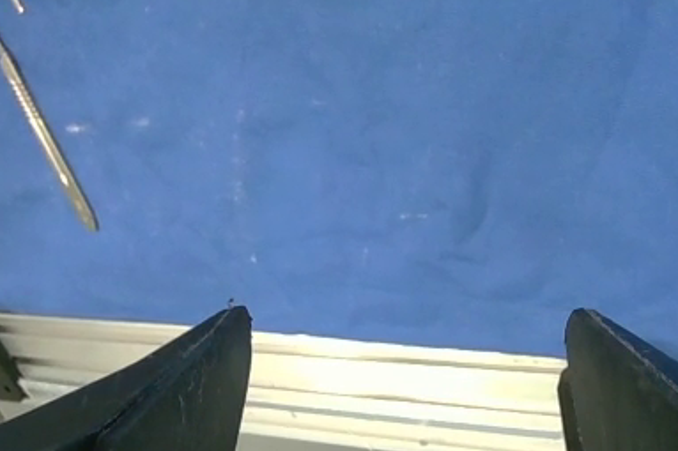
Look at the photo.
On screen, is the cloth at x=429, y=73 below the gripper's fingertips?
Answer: no
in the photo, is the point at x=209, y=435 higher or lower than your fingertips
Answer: lower
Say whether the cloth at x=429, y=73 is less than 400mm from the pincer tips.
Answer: yes
